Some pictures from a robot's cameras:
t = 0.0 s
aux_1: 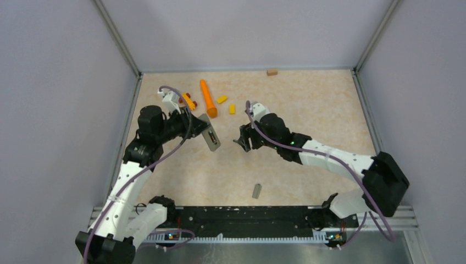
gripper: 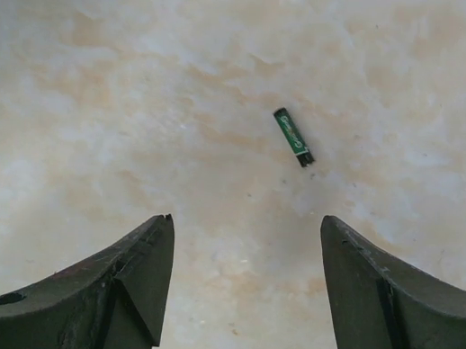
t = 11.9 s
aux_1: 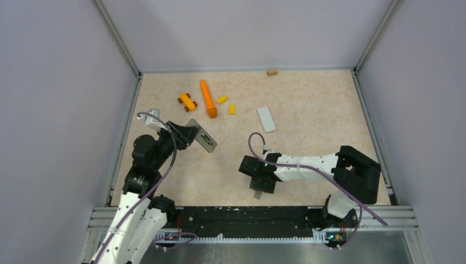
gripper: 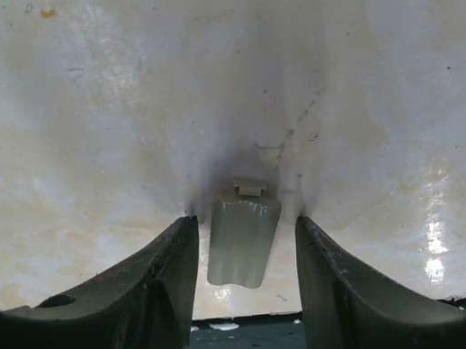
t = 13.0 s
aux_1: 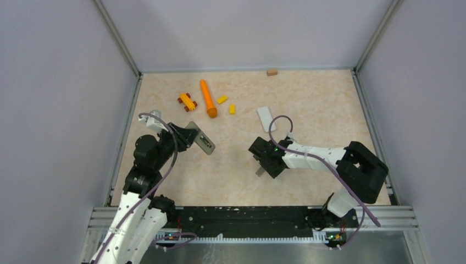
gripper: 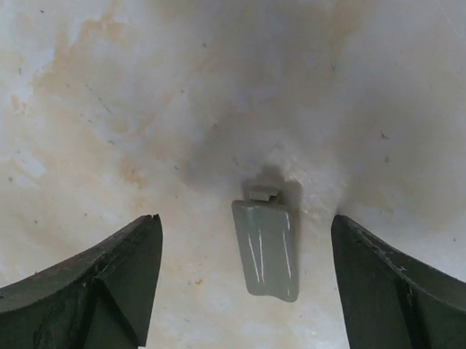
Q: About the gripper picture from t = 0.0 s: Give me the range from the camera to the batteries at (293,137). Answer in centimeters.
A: 26.1
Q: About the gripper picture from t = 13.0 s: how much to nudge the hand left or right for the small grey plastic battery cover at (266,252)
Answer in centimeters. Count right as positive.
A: 0.9
